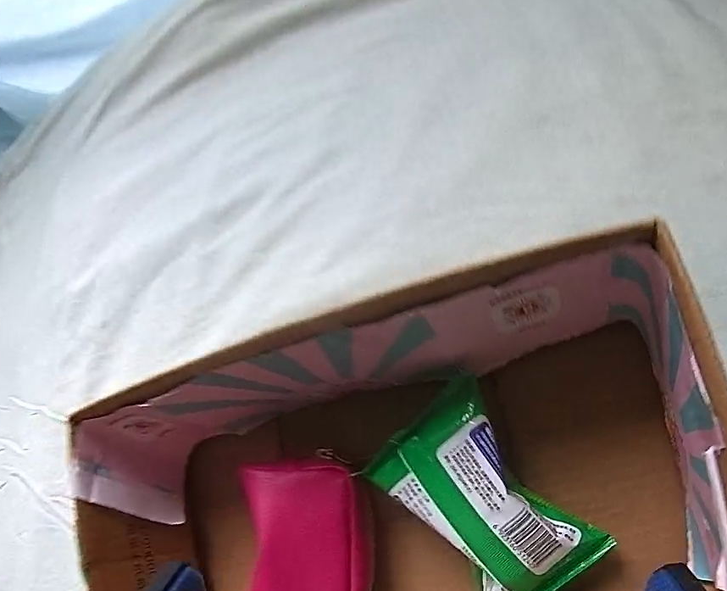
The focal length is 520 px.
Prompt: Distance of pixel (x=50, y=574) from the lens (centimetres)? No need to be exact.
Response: It's 38 cm away.

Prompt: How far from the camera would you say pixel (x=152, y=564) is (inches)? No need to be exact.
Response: That's 11 in.

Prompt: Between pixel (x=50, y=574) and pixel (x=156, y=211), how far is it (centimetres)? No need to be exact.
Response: Approximately 35 cm.

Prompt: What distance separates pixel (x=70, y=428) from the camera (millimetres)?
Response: Approximately 266 mm.

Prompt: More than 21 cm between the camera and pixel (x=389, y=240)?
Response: yes

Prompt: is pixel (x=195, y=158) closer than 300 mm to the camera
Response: no

